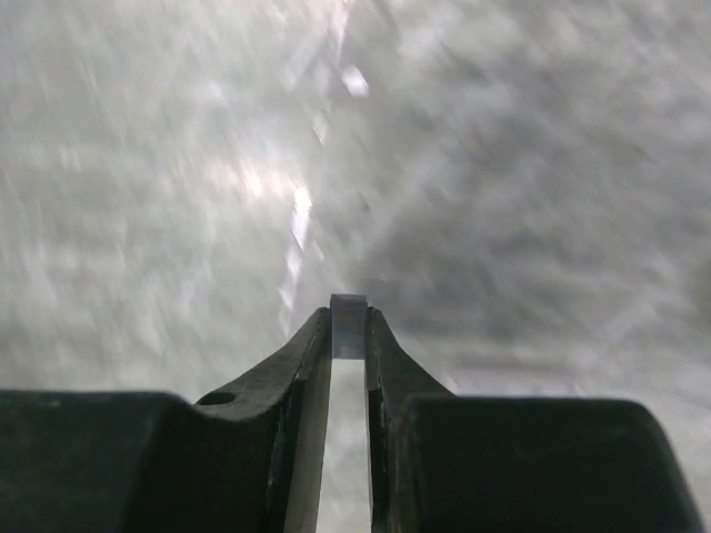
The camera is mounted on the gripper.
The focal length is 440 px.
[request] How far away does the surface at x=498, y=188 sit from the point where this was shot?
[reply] 15.4cm
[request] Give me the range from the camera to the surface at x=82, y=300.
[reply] 18.0cm
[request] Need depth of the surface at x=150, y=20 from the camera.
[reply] 13.5cm
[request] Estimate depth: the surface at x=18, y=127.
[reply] 15.0cm
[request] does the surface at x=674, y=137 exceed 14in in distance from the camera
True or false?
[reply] False
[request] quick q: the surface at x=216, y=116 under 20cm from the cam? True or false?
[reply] True
